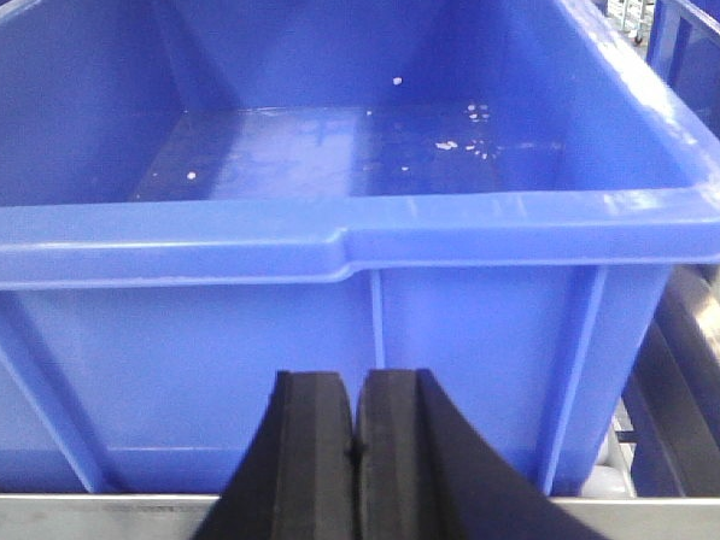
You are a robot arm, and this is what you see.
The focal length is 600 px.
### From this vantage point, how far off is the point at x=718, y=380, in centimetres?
30.8

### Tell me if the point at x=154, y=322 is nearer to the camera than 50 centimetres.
yes

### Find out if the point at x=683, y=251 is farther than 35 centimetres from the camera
no

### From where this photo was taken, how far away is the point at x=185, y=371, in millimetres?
221

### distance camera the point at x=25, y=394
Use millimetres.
226

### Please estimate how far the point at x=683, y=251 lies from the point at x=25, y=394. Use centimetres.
22.7

